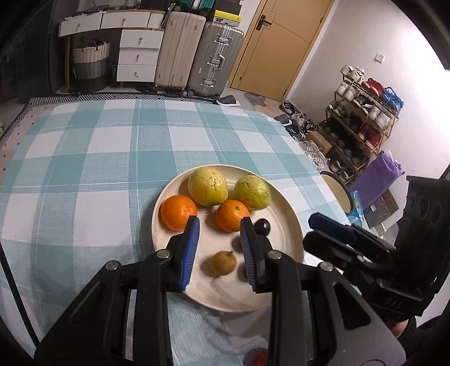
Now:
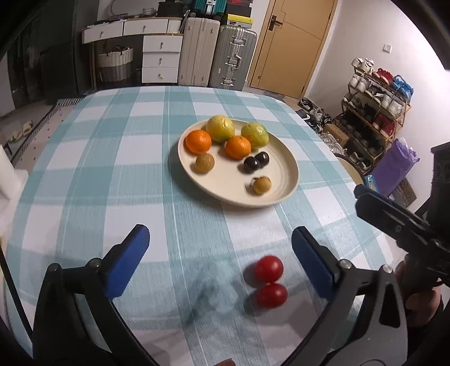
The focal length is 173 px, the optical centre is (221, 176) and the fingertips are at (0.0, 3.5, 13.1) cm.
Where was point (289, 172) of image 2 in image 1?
[291, 236]
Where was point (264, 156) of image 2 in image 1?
[264, 225]
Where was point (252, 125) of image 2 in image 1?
[252, 183]
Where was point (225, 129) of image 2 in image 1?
[215, 192]
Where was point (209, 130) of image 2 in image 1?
[193, 191]
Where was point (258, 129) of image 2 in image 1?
[259, 190]
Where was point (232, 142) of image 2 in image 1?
[225, 213]
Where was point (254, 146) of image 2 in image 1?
[251, 210]
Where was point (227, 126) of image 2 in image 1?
[218, 187]
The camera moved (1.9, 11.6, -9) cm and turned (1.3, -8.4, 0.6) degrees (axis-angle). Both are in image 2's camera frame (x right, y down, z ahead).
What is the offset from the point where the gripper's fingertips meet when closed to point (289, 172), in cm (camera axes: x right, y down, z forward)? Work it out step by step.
In image 1: (291, 236)
Lens distortion: too large to triangulate
Depth by eye ≈ 32.4 cm
Right of the camera ≈ 13.6 cm
Down from the camera ≈ -0.8 cm
Offset = (right, down, depth) - fingertips = (13.6, -0.8, 32.4) - (0.0, 3.5, 13.1) = (13.6, -4.3, 19.3) cm
If I closed now, would that point be between the fingertips? no
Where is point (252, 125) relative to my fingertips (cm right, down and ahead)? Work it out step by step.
In image 1: (252, 183)
Lens distortion: small
With the camera's turn undone = (252, 183) rotated by (-1.3, 8.4, -0.6) degrees = (279, 187)
Disparity in y = 187 - 125 = 62 px
Pixels from centre = 187 - 176 = 11 px
Depth = (focal length · move down - pixels from centre · move ahead) / disparity = (173 · 11.6 - 11 · (-9)) / 62 = (2006.8 - (-99)) / 62 = 2105.8 / 62 = 34.0 cm
Right of the camera ≈ 6.5 cm
Down from the camera ≈ -10.4 cm
Offset = (right, down, depth) - fingertips = (6.5, -10.4, 34.0) - (0.0, 3.5, 13.1) = (6.5, -13.9, 20.9) cm
If I closed now, would that point be between the fingertips? no
